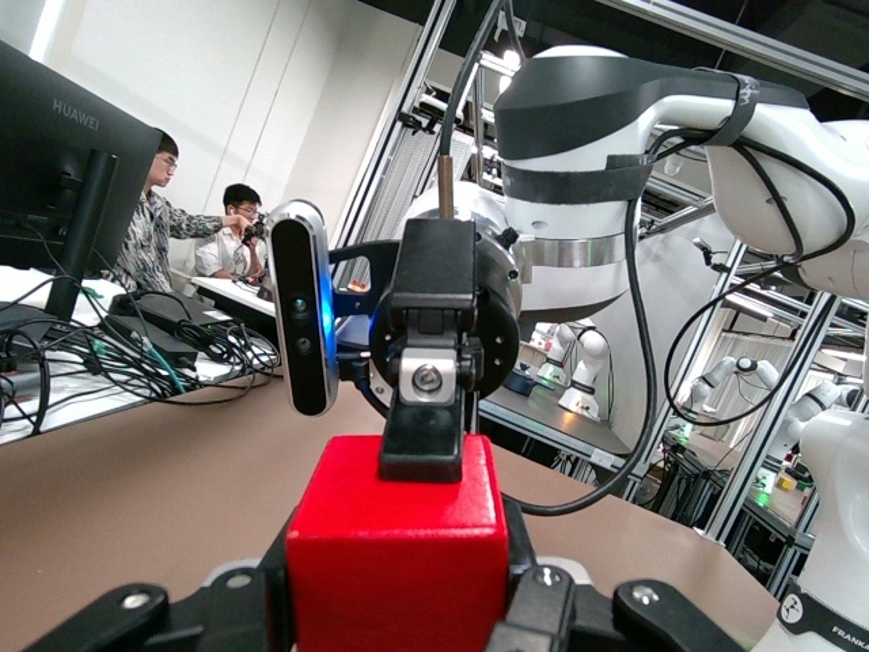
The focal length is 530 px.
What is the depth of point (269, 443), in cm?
87.9
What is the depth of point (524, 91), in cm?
35.0
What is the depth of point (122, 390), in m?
0.853
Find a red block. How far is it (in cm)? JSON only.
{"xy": [397, 564], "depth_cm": 11.5}
